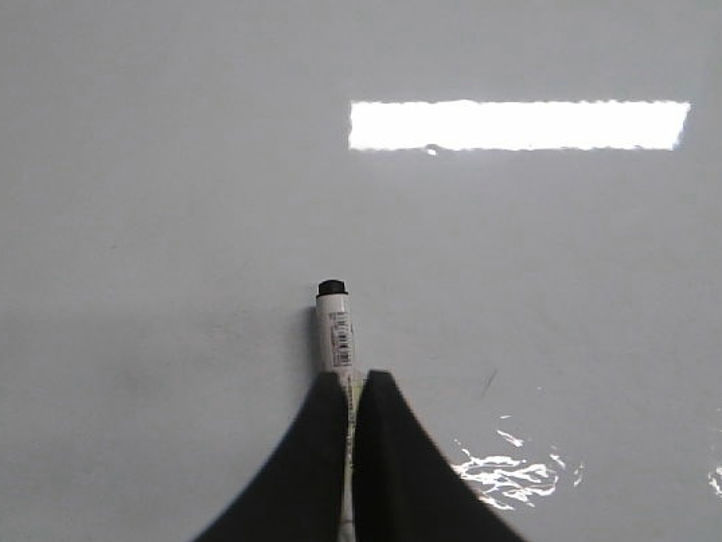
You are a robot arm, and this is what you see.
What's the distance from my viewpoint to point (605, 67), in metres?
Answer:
0.381m.
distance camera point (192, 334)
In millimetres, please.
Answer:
330mm.
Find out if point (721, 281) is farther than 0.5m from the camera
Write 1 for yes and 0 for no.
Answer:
0
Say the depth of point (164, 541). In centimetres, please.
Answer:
31.0cm.
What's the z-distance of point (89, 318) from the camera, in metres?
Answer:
0.326m.
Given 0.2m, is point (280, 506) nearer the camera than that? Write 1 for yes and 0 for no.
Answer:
1
